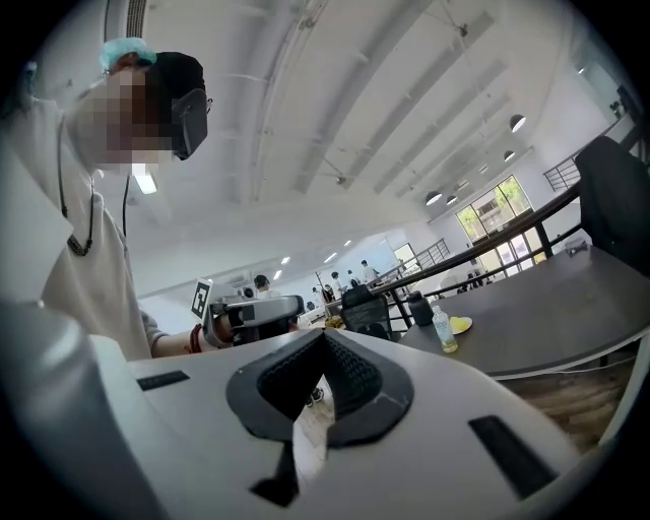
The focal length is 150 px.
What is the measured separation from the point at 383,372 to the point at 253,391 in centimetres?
5.5

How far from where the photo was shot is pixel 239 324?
178 mm

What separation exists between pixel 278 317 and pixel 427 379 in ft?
0.547

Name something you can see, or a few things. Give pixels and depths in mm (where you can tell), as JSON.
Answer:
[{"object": "dark flask", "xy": [420, 308]}, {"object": "pale yellow plate", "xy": [461, 325], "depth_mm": 350}, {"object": "dark tabletop", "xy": [548, 306]}]

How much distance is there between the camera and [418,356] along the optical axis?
0.204ft

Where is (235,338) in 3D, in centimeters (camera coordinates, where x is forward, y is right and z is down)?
(19.0, -13.2, 11.9)

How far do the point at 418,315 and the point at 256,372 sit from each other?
0.650 metres

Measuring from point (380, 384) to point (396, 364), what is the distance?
1.4 centimetres

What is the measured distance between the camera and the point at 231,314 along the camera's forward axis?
18.2cm

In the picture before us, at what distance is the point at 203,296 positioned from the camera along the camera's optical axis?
0.193 m

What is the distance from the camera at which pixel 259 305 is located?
17.9cm

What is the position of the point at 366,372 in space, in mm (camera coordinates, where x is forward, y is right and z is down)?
(65, 20, 58)

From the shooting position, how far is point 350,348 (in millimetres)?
81

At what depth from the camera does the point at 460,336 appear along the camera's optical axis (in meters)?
0.317

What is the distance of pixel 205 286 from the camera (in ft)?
0.650
